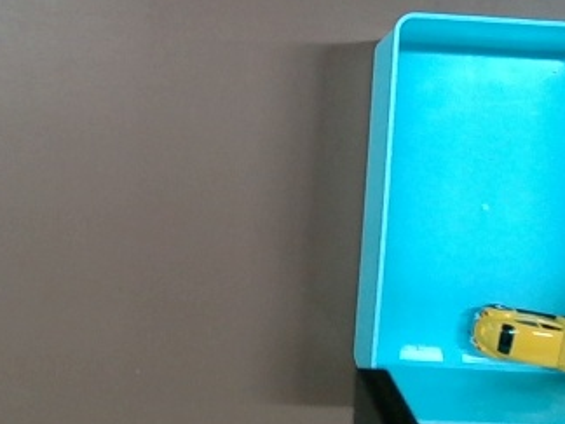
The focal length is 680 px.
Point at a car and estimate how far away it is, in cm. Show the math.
Position in the image: (525, 335)
Endpoints: (526, 363), (536, 311)
Span in the image = √((536 − 526)² + (363 − 311)²) = 53 px
Real span ≈ 4.6 cm
Depth = focal length × real span ÷ span in the image = 680 × 4.6 ÷ 53 = 59.0 cm
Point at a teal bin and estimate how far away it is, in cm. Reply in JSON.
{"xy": [534, 143], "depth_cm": 62.0}
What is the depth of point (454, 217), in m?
0.623
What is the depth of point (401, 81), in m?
0.617
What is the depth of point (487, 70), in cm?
61.7
